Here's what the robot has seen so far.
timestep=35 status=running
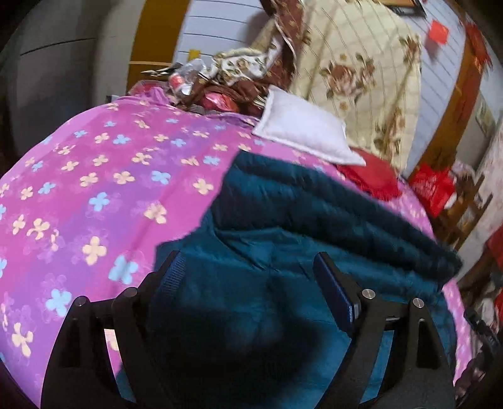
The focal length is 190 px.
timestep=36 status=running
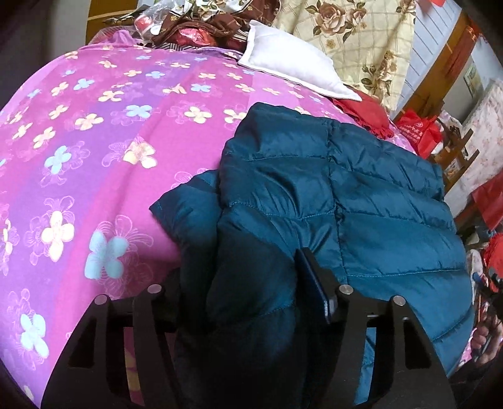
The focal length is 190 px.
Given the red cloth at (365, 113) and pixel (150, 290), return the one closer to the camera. pixel (150, 290)
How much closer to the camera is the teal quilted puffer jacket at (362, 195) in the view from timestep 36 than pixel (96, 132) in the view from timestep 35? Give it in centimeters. 21.3 centimetres
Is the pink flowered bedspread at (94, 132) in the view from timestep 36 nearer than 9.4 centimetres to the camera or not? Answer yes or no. no
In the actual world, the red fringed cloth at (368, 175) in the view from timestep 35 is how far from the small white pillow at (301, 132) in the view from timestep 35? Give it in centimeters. about 29.4 centimetres
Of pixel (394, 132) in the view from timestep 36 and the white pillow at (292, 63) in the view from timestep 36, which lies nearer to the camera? the white pillow at (292, 63) in the view from timestep 36
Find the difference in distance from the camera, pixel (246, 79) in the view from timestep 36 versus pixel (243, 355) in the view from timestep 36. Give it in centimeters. about 30.9 centimetres
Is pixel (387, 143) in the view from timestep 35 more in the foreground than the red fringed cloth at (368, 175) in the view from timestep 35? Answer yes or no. no
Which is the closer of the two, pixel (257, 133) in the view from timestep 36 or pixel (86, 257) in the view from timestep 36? pixel (86, 257) in the view from timestep 36
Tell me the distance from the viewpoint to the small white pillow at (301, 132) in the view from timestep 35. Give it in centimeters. about 65.0 centimetres
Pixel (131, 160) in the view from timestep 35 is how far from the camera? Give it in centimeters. about 33.9 centimetres
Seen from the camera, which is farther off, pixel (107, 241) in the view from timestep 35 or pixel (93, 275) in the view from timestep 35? pixel (107, 241) in the view from timestep 35
